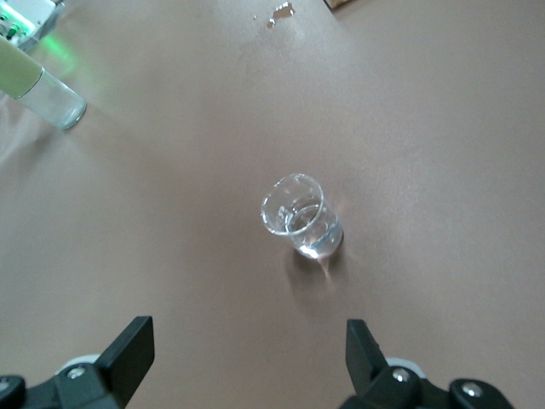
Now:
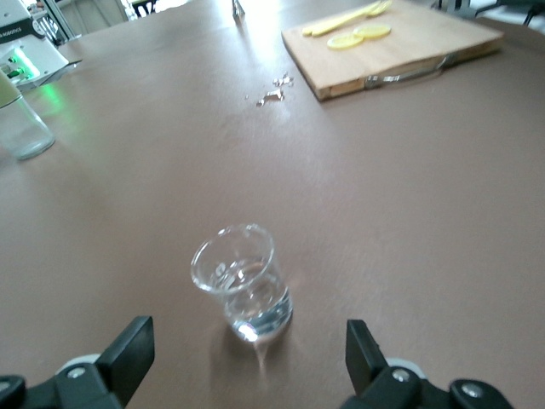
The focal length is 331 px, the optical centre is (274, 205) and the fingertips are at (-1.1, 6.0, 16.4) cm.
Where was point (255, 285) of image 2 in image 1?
[314, 223]
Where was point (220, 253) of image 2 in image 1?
[279, 200]
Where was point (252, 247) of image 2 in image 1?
[303, 189]
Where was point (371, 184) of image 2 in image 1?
[395, 101]
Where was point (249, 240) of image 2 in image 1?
[299, 185]
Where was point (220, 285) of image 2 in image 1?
[284, 222]
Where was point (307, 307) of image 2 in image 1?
[354, 225]
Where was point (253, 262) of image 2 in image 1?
[306, 199]
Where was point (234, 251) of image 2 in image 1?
[289, 194]
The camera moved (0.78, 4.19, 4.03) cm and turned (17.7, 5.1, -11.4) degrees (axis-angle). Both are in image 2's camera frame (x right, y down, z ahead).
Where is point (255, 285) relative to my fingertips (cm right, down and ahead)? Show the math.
In image 1: (314, 223)
Lens distortion: small
Without the rotation = (314, 223) rotated by (-17.7, -5.1, 11.4) degrees = (271, 335)
Shift in y = 335 - 285 = 50 px
Pixels from centre = 335 - 205 = 130 px
Depth = (focal length * move down - pixels from centre * move ahead) / shift = (331 * 4.19 - 130 * 4.03) / 50 = (1386.89 - 523.9) / 50 = 862.99 / 50 = 17.3 cm
Right of the camera = (x - centre x) * depth / focal length = (255 - 274) * 17.3 / 331 = -1.0 cm
Down from the camera = (y - centre y) * depth / focal length = (285 - 205) * 17.3 / 331 = 4.2 cm
Offset = (right, down, depth) - fingertips = (-1.0, 4.2, 17.3) - (-1.1, 6.0, 16.4) = (0.1, -1.8, 0.9) cm
If I closed now, would that point be between the fingertips? maybe
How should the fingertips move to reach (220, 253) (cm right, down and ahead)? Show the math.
In image 1: (279, 200)
Lens distortion: small
Without the rotation = (279, 200) rotated by (-17.7, -5.1, 11.4) degrees = (239, 303)
Shift in y = 303 - 253 = 50 px
Pixels from centre = 303 - 205 = 98 px
Depth = (focal length * move down - pixels from centre * move ahead) / shift = (331 * 4.19 - 98 * 4.03) / 50 = (1386.89 - 394.94) / 50 = 991.95 / 50 = 19.8 cm
Right of the camera = (x - centre x) * depth / focal length = (220 - 274) * 19.8 / 331 = -3.2 cm
Down from the camera = (y - centre y) * depth / focal length = (253 - 205) * 19.8 / 331 = 2.9 cm
Offset = (right, down, depth) - fingertips = (-3.2, 2.9, 19.8) - (-1.1, 6.0, 16.4) = (-2.1, -3.1, 3.4) cm
If I closed now, would that point be between the fingertips? no
